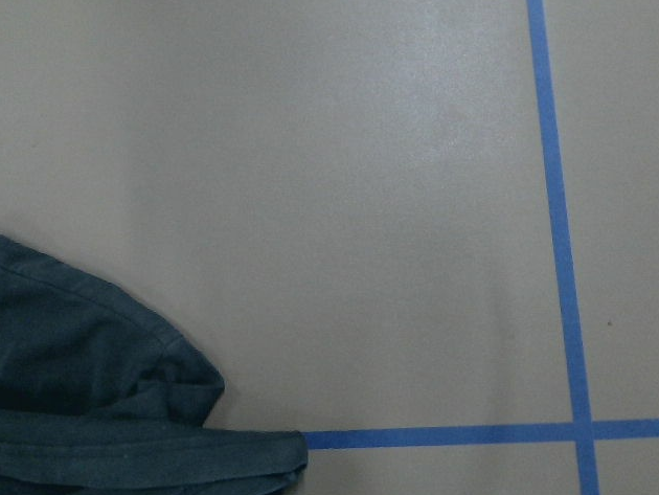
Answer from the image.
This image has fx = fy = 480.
the surface at 50,185 z distance from camera (centimetres): 30.9
sensor-to-surface at 515,167 distance (centimetres): 28.8
depth to the surface at 522,197 (centimetres): 28.5
the surface at 449,459 depth estimate (centimetres): 26.6
depth to the surface at 49,283 (centimetres): 29.1
the surface at 599,190 camera range (centimetres): 28.2
viewer distance to the surface at 135,435 (centimetres): 26.3
